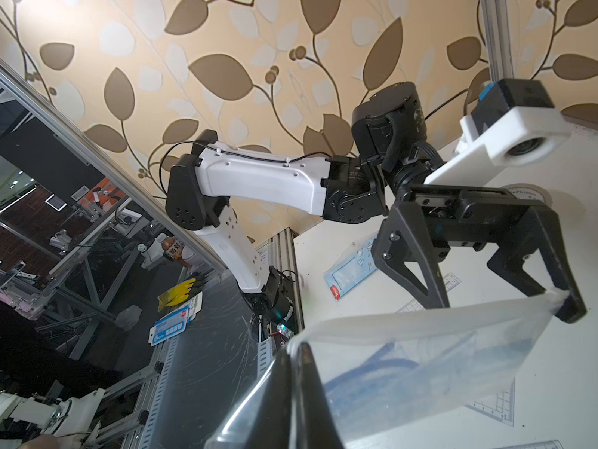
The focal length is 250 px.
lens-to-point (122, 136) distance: 26.2 inches
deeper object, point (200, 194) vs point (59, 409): point (59, 409)
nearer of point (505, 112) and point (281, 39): point (505, 112)
